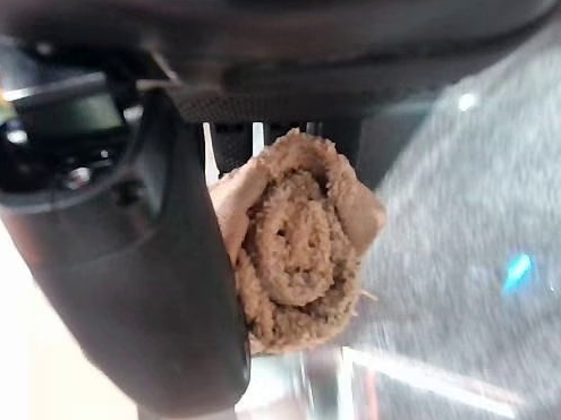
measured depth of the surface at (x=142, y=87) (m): 0.060
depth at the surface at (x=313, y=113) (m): 0.076
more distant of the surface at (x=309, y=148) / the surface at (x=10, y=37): surface at (x=309, y=148)
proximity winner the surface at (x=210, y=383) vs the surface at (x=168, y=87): surface at (x=168, y=87)
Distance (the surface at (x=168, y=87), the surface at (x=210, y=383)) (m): 0.070
